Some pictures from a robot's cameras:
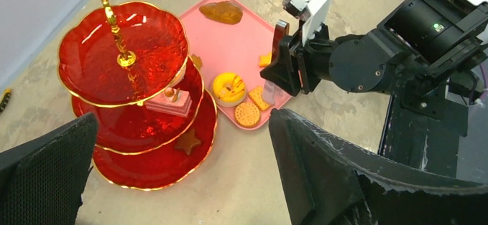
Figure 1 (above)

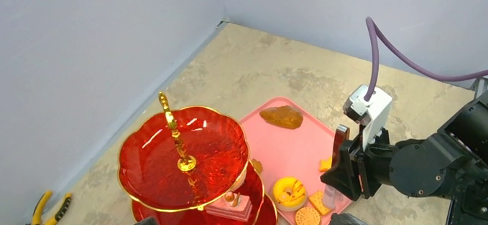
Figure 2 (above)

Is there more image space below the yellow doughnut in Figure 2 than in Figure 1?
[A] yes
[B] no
[B] no
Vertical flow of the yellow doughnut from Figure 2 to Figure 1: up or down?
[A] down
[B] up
[B] up
